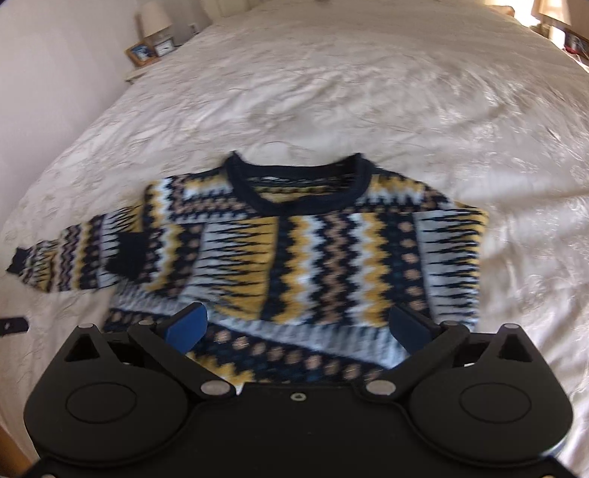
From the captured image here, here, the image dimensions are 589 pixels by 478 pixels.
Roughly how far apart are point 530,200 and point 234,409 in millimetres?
335

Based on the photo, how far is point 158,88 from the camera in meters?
0.66

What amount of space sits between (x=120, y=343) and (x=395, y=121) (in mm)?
391

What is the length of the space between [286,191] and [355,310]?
6.18 inches

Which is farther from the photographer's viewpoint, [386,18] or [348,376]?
[386,18]

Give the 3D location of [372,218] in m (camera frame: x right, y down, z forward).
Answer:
(0.076, -0.020, 0.264)

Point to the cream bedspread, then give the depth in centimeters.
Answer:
(334, 89), 43.7 centimeters

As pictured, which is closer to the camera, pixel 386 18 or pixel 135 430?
pixel 135 430

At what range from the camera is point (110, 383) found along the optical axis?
0.163 feet

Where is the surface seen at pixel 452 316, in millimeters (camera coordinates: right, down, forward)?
(119, 59, 182)

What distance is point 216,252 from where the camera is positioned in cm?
28.2

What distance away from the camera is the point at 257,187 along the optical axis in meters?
0.32

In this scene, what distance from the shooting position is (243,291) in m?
0.25

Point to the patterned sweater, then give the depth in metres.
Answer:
(316, 258), 0.255 metres

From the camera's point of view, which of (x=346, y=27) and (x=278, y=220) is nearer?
(x=278, y=220)

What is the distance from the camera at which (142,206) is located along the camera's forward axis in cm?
34.3

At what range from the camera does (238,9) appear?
1071mm

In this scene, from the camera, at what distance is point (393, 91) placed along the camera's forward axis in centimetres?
40.2

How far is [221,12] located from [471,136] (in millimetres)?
1462
